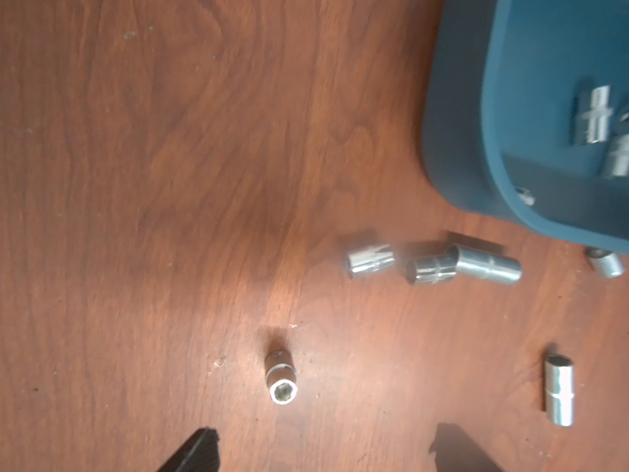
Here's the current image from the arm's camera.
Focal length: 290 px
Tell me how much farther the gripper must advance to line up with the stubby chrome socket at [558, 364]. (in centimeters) About 10 cm
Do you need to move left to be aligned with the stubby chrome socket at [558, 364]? Nope
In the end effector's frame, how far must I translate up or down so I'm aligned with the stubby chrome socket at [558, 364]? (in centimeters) Down: 7 cm
